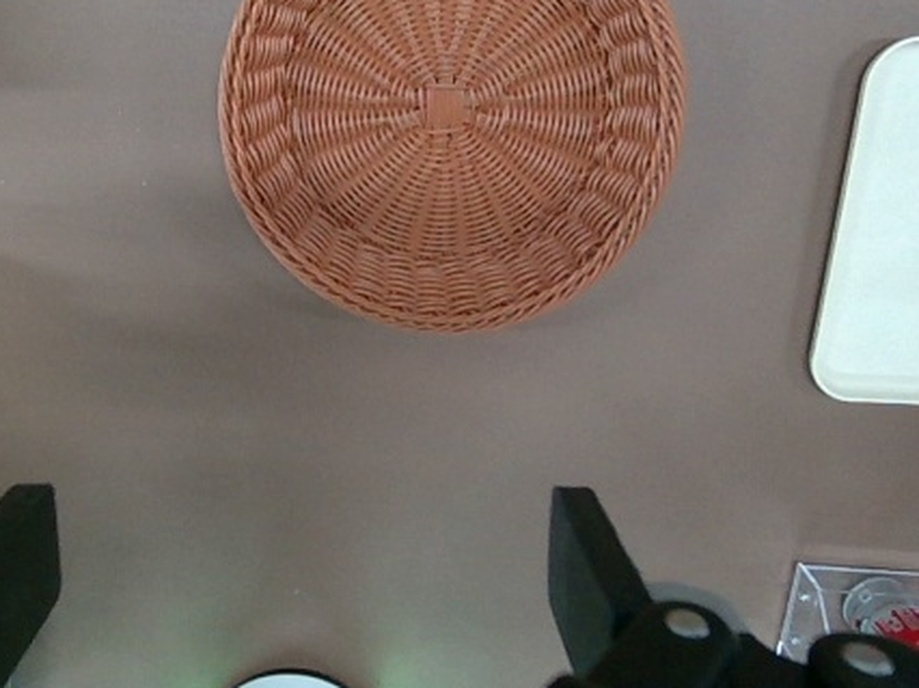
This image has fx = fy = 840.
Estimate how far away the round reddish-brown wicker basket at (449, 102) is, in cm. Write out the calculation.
Real size ≈ 28.7 cm
Edge pixels: (221, 99), (682, 99)
Size in the image = 682 - 221 = 461 px
Distance from the camera = focal length · real size / size in the image = 840 · 28.7 / 461 = 52.3 cm
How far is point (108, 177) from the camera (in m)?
0.599
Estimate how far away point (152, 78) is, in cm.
58.0
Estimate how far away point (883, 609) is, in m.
0.650
